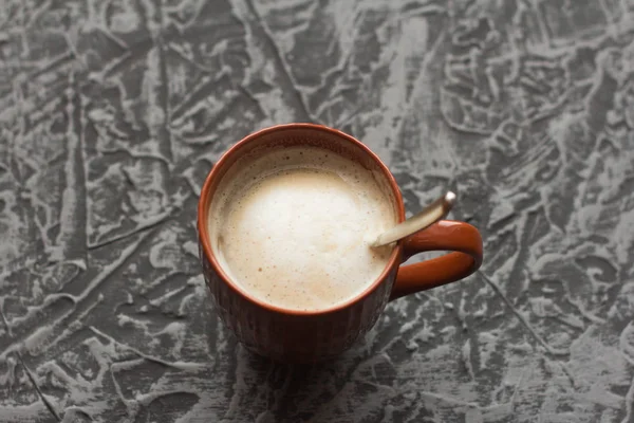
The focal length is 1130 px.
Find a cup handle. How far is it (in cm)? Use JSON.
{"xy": [441, 264], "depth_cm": 48.1}
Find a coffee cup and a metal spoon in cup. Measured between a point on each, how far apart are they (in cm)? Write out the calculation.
Coffee cup: pixel (314, 242), depth ≈ 47.2 cm
Metal spoon in cup: pixel (417, 220), depth ≈ 44.4 cm
Difference across the image ≈ 4.2 cm
Depth difference = 47.2 − 44.4 = 2.8 cm
Total distance = √(difference across the image² + depth difference²) = √(4.2² + 2.8²) = 5.0 cm
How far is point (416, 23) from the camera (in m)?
0.601
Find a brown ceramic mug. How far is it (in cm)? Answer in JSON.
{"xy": [352, 312], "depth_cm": 45.6}
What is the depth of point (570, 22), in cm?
60.6
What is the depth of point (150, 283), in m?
0.534
